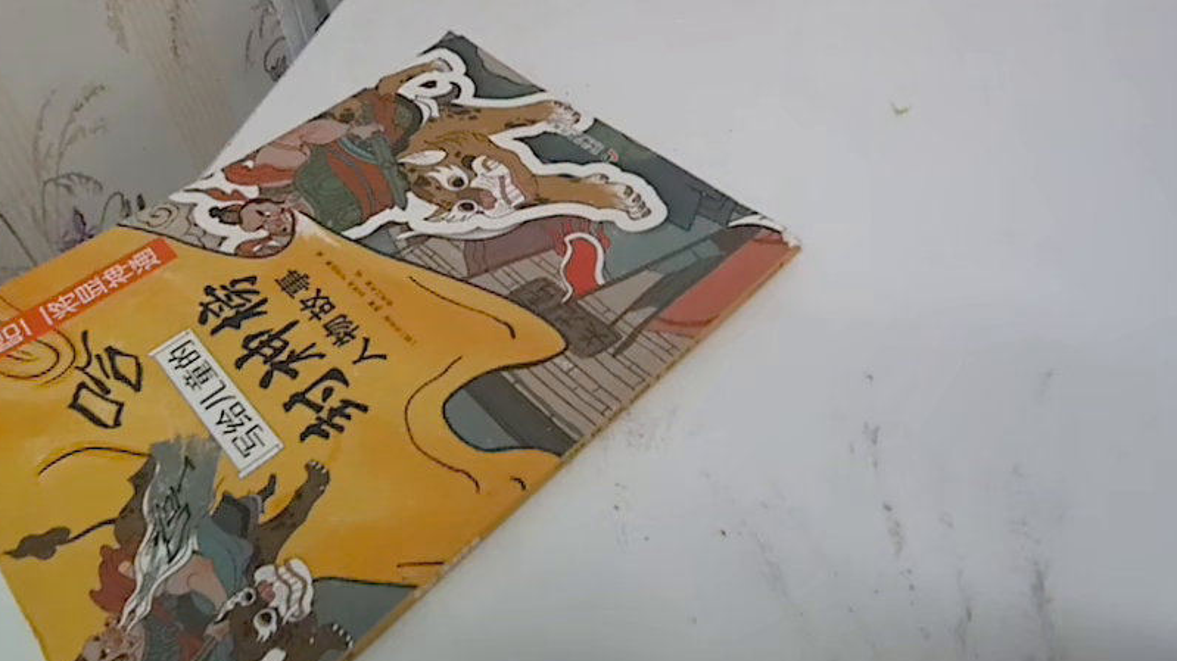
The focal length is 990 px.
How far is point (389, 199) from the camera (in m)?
0.34
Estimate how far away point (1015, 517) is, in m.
0.23
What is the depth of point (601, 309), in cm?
29.8
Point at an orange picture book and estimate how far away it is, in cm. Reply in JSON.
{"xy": [265, 399], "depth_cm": 28.8}
